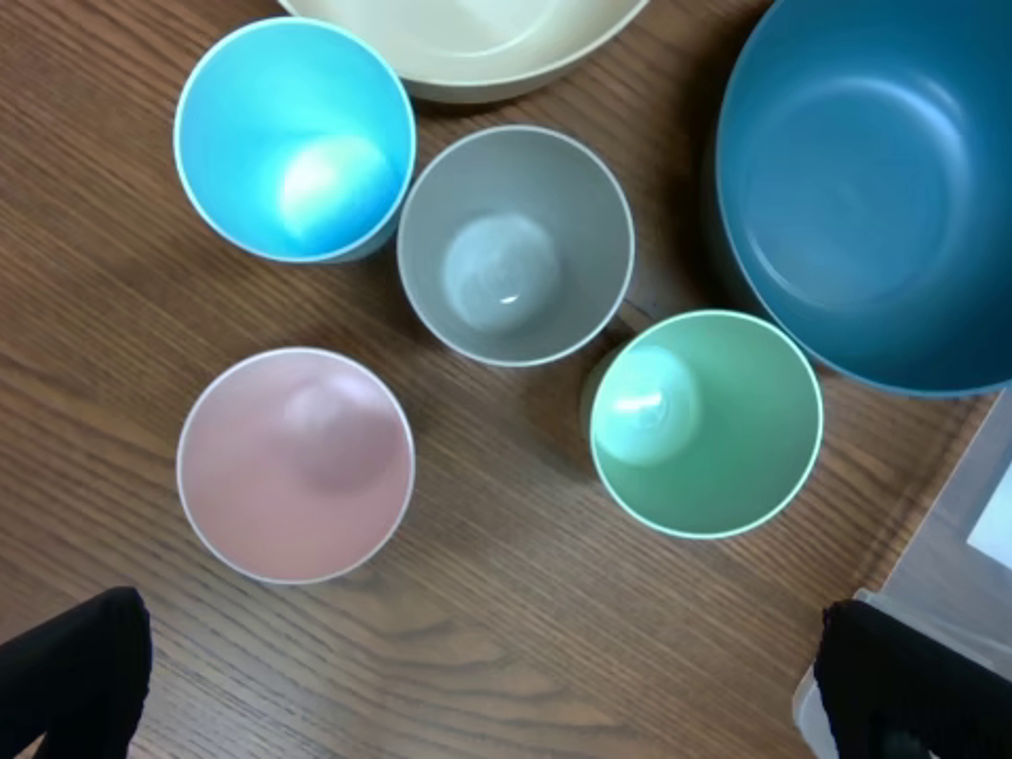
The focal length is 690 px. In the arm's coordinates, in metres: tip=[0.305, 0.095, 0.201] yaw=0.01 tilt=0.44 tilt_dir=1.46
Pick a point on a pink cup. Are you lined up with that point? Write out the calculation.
Pink cup: pixel (298, 460)
Spot straight below the gripper: (464, 447)
Offset right in the image ≈ -0.072 m
Offset up in the image ≈ -0.005 m
Image right, in the arm's axes = (cos(yaw), sin(yaw)) = (cos(0.01), sin(0.01)) = (1.000, 0.010)
Image up, in the arm's axes = (-sin(yaw), cos(yaw)) = (-0.010, 1.000)
Move = offset right * image right + offset up * image up = -0.072 * (1.000, 0.010) + (-0.005) * (-0.010, 1.000) = (-0.072, -0.006) m
Target = tip + move = (0.305, 0.095) + (-0.072, -0.006) = (0.233, 0.089) m
Length of the move = sqrt((-0.072)^2 + (-0.006)^2) = 0.072 m
Lined up (within 0.02 m)? 0.072 >= 0.02, so no
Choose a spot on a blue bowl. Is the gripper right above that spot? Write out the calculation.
Blue bowl: pixel (939, 133)
Spot straight below the gripper: (464, 447)
Offset right in the image ≈ 0.212 m
Offset up in the image ≈ 0.142 m
Image right, in the arm's axes = (cos(yaw), sin(yaw)) = (cos(0.01), sin(0.01)) = (1.000, 0.010)
Image up, in the arm's axes = (-sin(yaw), cos(yaw)) = (-0.010, 1.000)
Move = offset right * image right + offset up * image up = 0.212 * (1.000, 0.010) + 0.142 * (-0.010, 1.000) = (0.211, 0.144) m
Target = tip + move = (0.305, 0.095) + (0.211, 0.144) = (0.516, 0.239) m
Length of the move = sqrt(0.211^2 + 0.144^2) = 0.255 m
Lined up (within 0.02 m)? 0.255 >= 0.02, so no
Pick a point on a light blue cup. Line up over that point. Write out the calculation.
Light blue cup: pixel (292, 127)
Spot straight below the gripper: (464, 447)
Offset right in the image ≈ -0.072 m
Offset up in the image ≈ 0.133 m
Image right, in the arm's axes = (cos(yaw), sin(yaw)) = (cos(0.01), sin(0.01)) = (1.000, 0.010)
Image up, in the arm's axes = (-sin(yaw), cos(yaw)) = (-0.010, 1.000)
Move = offset right * image right + offset up * image up = -0.072 * (1.000, 0.010) + 0.133 * (-0.010, 1.000) = (-0.073, 0.132) m
Target = tip + move = (0.305, 0.095) + (-0.073, 0.132) = (0.232, 0.227) m
Length of the move = sqrt((-0.073)^2 + 0.132^2) = 0.151 m
Already lined up (within 0.02 m)? 0.151 >= 0.02, so no
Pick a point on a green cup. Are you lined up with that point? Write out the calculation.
Green cup: pixel (705, 403)
Spot straight below the gripper: (464, 447)
Offset right in the image ≈ 0.106 m
Offset up in the image ≈ 0.020 m
Image right, in the arm's axes = (cos(yaw), sin(yaw)) = (cos(0.01), sin(0.01)) = (1.000, 0.010)
Image up, in the arm's axes = (-sin(yaw), cos(yaw)) = (-0.010, 1.000)
Move = offset right * image right + offset up * image up = 0.106 * (1.000, 0.010) + 0.020 * (-0.010, 1.000) = (0.106, 0.021) m
Target = tip + move = (0.305, 0.095) + (0.106, 0.021) = (0.411, 0.116) m
Length of the move = sqrt(0.106^2 + 0.021^2) = 0.108 m
Lined up (within 0.02 m)? 0.108 >= 0.02, so no
